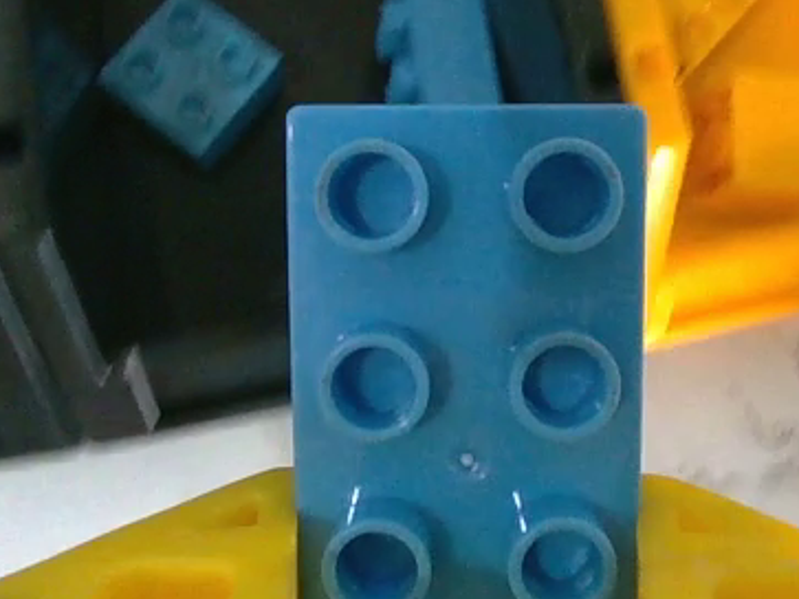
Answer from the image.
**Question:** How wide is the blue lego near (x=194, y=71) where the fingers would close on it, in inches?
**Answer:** It measures about 1.3 in.

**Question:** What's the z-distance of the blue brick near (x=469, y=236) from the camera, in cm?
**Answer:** Approximately 7.5 cm.

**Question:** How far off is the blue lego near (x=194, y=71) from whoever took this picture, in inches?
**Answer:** 8.3 in or so.

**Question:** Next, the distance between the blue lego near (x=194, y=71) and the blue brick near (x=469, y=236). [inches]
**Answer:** It comes to 6.2 in.

